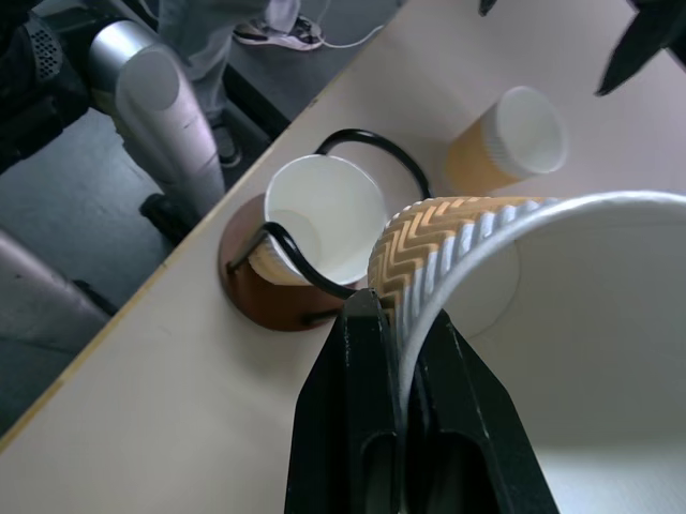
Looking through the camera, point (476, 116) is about 0.412 m away.
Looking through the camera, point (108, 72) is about 0.339 m away.
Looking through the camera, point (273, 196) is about 0.232 m away.
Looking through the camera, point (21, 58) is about 0.293 m away.
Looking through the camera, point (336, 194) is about 0.242 m away.
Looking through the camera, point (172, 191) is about 0.554 m away.
